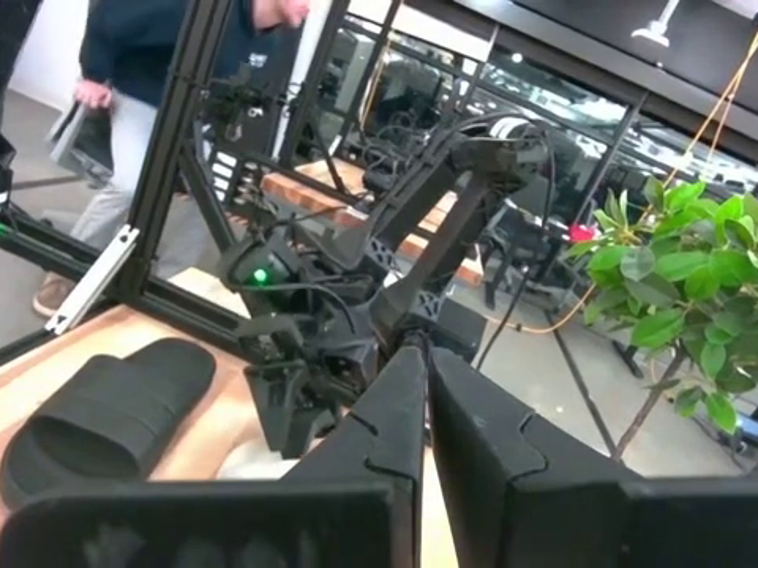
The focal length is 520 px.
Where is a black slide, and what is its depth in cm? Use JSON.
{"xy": [93, 439], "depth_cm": 40.8}
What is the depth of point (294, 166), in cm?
195.9
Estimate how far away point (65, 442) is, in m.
0.407
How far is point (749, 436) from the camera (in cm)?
360.3
